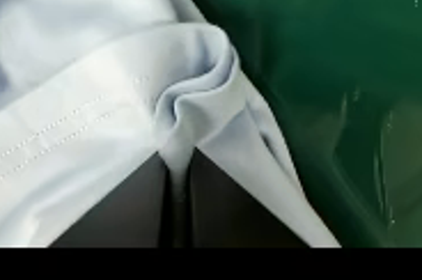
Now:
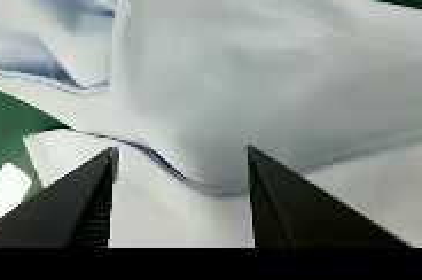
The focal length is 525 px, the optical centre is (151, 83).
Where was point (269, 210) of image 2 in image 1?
on the gripper
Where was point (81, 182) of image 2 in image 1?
on the gripper
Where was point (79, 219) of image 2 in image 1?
on the gripper
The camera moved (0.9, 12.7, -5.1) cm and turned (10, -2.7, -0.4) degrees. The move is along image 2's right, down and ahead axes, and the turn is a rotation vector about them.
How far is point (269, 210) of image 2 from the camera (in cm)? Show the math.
Match in image 1: it moves with the camera, so can't triangulate
Depth ≈ 14.6 cm
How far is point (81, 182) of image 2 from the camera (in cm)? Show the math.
Match in image 1: it moves with the camera, so can't triangulate
Depth ≈ 13.6 cm
